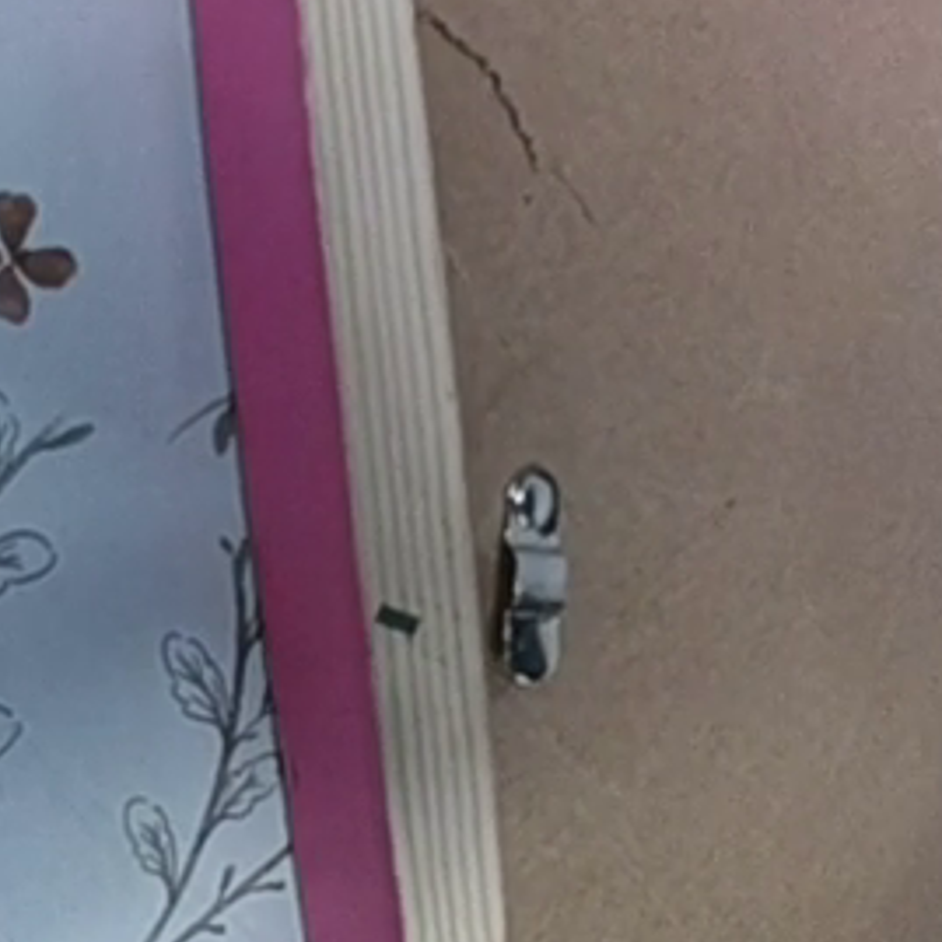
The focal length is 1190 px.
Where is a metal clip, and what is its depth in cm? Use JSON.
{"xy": [530, 502], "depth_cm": 13.3}
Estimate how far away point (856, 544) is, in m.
0.178
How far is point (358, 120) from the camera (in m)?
0.109
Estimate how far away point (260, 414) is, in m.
0.120
